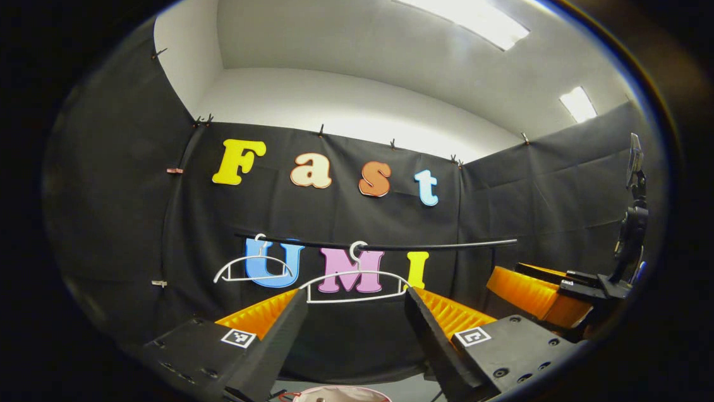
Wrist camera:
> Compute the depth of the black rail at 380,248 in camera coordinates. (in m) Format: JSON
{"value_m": 0.509}
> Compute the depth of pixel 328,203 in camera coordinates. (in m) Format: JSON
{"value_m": 1.098}
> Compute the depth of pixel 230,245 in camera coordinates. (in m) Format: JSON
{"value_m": 0.878}
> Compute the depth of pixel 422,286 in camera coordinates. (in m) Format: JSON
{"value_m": 1.078}
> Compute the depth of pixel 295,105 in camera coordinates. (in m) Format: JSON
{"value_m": 1.730}
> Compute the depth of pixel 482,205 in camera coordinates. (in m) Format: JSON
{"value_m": 1.006}
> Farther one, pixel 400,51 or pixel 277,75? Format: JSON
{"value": "pixel 277,75"}
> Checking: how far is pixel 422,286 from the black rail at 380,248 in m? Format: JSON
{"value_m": 0.799}
